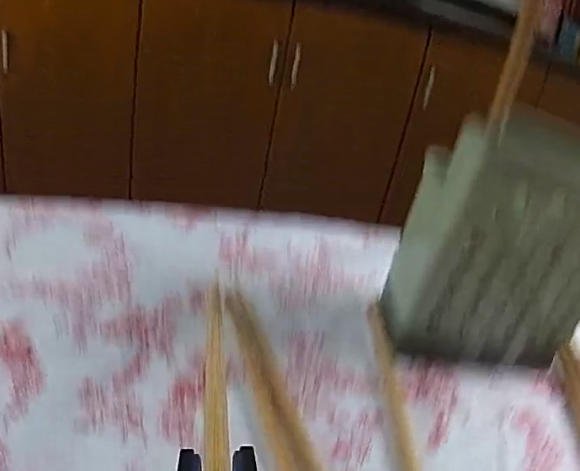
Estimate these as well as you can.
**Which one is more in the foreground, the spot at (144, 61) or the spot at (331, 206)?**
The spot at (144, 61)

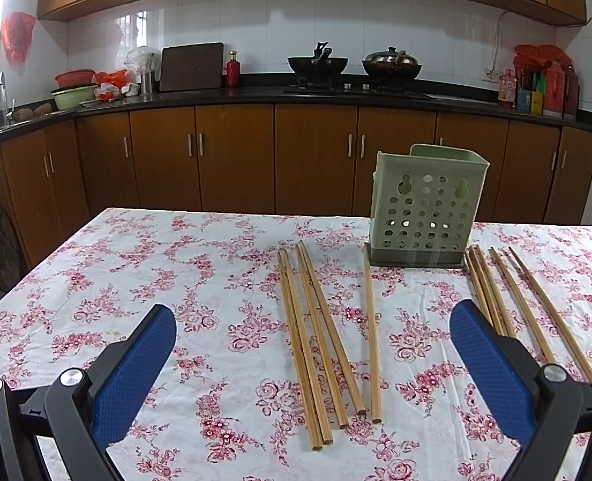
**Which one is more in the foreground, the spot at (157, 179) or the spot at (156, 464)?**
The spot at (156, 464)

